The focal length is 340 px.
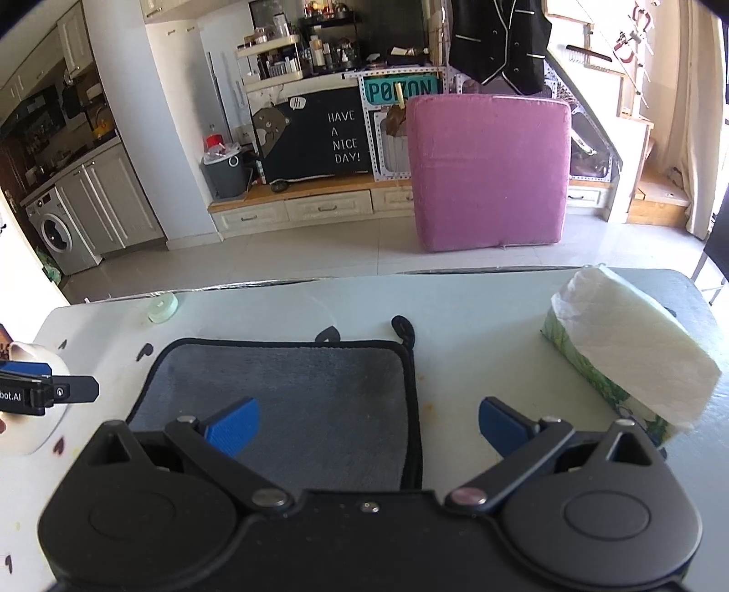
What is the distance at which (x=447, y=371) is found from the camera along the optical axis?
30.6cm

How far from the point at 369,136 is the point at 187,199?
1.146 m

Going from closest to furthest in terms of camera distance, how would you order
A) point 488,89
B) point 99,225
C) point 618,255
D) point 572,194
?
point 488,89, point 618,255, point 572,194, point 99,225

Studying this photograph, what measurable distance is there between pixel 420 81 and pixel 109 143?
1834mm

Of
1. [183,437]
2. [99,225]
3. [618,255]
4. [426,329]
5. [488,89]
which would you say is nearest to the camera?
[183,437]

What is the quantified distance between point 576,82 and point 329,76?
47.10 inches

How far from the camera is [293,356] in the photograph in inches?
13.02

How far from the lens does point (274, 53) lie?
1275 mm

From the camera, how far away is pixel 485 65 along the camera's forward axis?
3.653ft

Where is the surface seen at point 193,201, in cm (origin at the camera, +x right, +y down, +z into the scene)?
(-107.2, -69.0, 175.6)

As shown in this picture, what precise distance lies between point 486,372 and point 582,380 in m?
0.098

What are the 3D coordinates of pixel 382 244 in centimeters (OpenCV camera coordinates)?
(5.2, -36.2, 169.5)

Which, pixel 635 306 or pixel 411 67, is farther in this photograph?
pixel 411 67

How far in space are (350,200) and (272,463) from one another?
5.482 feet

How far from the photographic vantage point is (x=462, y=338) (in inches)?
12.91

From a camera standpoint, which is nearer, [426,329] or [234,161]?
[426,329]

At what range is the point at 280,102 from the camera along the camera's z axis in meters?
1.423

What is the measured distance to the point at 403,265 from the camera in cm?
156.8

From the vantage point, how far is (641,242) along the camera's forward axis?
58.70 inches

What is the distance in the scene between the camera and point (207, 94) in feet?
5.193

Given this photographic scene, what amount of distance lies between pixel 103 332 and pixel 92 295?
2211 millimetres

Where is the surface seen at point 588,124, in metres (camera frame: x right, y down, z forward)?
(1.106, -0.979, 1.262)
